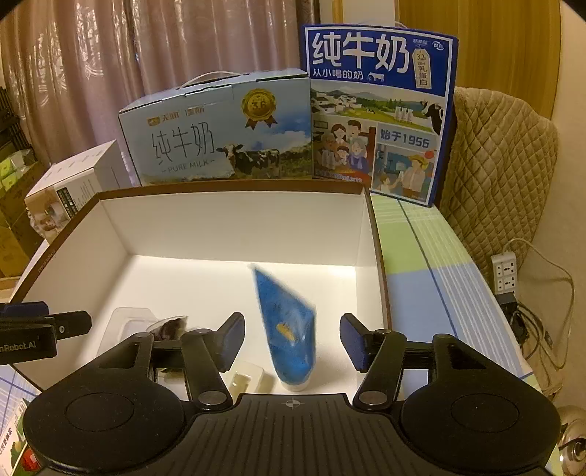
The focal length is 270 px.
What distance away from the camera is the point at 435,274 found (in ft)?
1.022

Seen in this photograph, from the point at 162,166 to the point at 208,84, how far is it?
0.138 meters

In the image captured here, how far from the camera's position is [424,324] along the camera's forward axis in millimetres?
263

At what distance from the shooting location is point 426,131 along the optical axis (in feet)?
1.087

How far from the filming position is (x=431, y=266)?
0.322 m

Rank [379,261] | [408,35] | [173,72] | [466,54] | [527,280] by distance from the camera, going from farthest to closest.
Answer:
1. [173,72]
2. [527,280]
3. [466,54]
4. [408,35]
5. [379,261]

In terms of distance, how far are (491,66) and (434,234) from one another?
41.3 cm

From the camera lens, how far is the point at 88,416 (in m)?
0.040

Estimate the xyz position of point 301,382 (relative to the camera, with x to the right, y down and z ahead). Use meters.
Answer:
(0.007, 0.104, 0.205)

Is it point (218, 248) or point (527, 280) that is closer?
point (218, 248)

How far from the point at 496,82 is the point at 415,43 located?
310 millimetres

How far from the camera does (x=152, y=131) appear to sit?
0.320m

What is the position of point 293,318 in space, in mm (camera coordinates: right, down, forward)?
(0, 36, 152)

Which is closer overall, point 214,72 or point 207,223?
point 207,223

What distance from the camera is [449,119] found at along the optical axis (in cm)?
30.2

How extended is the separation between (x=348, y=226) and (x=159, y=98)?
0.306 metres

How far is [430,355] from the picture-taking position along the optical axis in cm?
8.0
